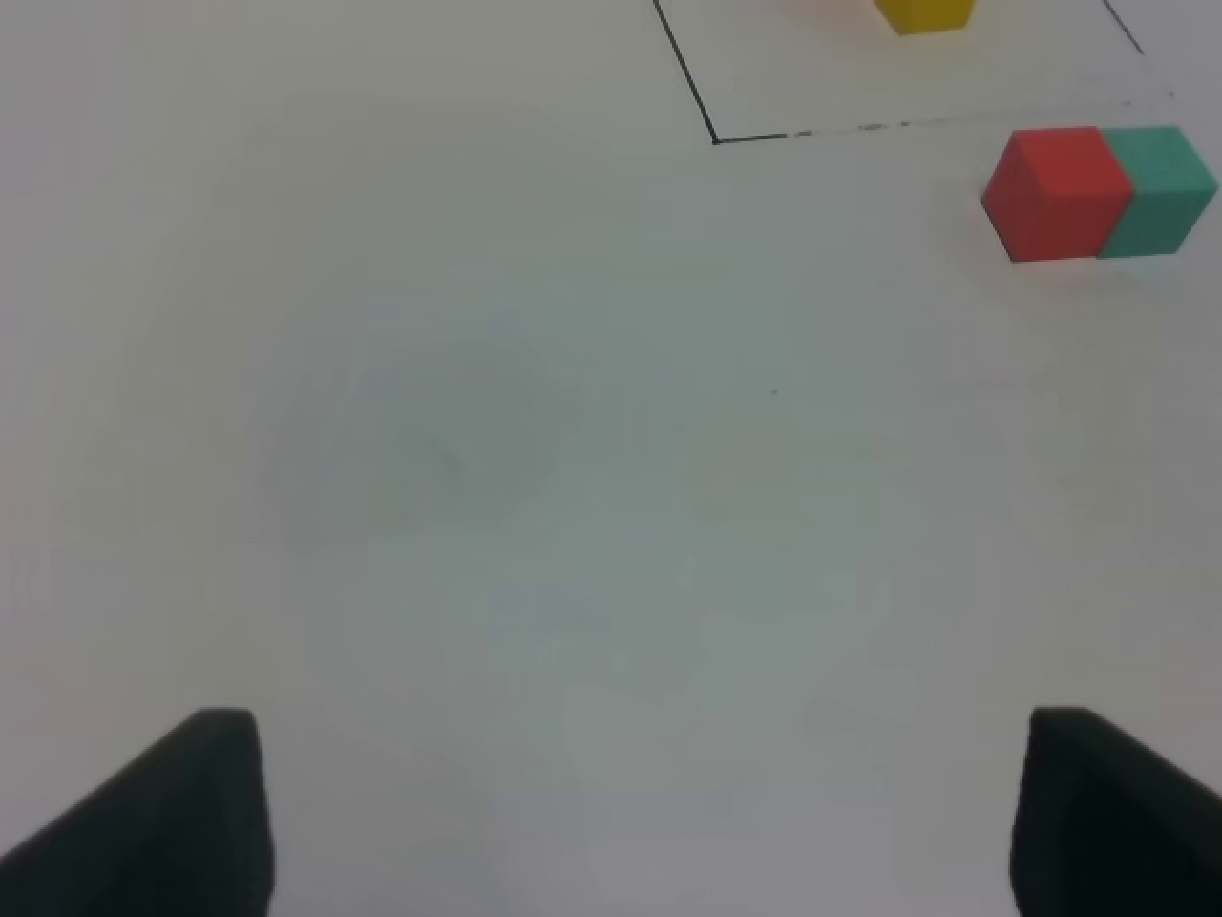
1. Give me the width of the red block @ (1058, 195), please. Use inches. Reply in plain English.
2.3 in or so.
